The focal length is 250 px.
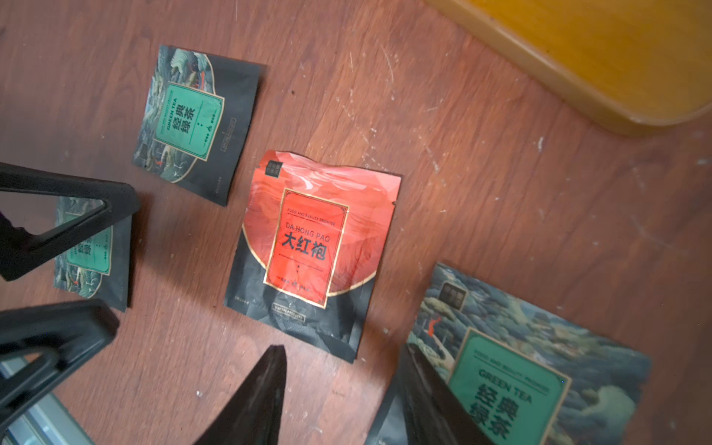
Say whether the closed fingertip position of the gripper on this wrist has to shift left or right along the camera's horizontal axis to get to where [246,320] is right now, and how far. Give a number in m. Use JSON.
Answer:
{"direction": "left", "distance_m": 0.057}

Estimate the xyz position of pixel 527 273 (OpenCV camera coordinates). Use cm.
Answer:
(7.7, 2.2, 10.5)

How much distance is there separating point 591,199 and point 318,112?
0.13 metres

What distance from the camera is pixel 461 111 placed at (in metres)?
0.11

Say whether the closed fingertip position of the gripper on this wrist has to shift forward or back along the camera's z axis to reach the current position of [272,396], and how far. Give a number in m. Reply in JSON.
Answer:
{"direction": "back", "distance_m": 0.023}

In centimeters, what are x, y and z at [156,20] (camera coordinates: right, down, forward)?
(-12.9, -12.7, 17.2)

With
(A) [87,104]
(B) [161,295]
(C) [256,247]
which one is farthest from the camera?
(A) [87,104]

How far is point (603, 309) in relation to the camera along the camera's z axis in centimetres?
9.7

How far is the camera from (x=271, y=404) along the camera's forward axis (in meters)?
0.07

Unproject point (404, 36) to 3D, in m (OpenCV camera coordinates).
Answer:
(0.030, -0.083, 0.122)

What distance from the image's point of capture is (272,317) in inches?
5.45

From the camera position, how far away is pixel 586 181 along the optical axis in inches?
3.91

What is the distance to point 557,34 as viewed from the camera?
0.315 ft

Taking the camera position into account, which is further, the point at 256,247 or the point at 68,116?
the point at 68,116

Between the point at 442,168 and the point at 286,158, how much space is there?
0.08 m

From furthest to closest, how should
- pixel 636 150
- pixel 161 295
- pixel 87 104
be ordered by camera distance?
pixel 87 104 → pixel 161 295 → pixel 636 150

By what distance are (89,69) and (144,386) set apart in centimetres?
22.3

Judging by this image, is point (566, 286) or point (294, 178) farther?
point (294, 178)

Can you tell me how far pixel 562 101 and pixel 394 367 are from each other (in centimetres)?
13.0

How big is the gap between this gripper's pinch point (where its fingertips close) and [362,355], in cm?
3.3

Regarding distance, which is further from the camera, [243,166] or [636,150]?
[243,166]

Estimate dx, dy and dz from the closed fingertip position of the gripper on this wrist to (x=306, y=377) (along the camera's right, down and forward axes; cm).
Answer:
(-2.0, 2.8, 3.7)

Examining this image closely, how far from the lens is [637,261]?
0.09 metres

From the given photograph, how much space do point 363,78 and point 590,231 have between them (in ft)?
0.38

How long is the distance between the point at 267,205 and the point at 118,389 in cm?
16.8

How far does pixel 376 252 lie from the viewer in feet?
0.40

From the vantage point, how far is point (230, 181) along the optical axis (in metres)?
0.15
